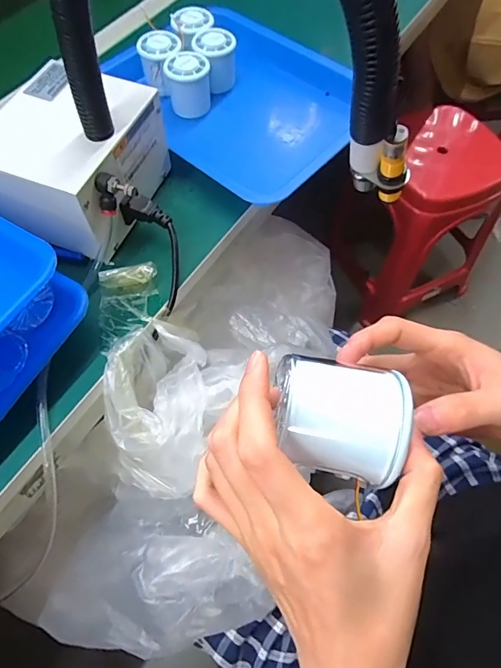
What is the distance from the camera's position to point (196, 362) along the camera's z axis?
443 millimetres

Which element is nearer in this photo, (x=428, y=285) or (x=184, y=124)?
(x=184, y=124)

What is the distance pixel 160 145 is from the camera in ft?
1.553

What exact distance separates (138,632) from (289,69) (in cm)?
69.8

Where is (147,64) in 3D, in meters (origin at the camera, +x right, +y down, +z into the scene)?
(-0.132, -0.343, 0.550)

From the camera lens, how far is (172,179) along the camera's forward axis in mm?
523

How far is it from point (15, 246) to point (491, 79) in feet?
4.017

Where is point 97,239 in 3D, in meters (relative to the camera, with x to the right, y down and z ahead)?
(-0.150, -0.093, 0.423)

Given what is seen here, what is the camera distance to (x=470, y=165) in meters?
0.924

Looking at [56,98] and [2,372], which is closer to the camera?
[2,372]

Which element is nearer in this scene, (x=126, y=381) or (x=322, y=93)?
(x=126, y=381)

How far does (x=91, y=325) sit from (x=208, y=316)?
19.0 centimetres

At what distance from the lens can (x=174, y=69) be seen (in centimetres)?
52.3

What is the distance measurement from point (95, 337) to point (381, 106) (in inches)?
12.39

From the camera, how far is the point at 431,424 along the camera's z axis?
8.54 inches

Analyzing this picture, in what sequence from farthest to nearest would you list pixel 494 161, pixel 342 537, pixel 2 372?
pixel 494 161 → pixel 2 372 → pixel 342 537

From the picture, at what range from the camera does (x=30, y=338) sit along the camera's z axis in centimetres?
39.4

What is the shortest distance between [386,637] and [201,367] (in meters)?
0.307

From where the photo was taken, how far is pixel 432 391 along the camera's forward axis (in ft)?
0.874

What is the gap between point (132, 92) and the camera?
1.397 ft

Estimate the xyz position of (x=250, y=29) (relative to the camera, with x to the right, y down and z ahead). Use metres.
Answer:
(0.000, -0.430, 0.610)

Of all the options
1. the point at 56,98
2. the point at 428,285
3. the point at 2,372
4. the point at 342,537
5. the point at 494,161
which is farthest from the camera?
the point at 428,285

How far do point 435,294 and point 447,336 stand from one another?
1.005 metres
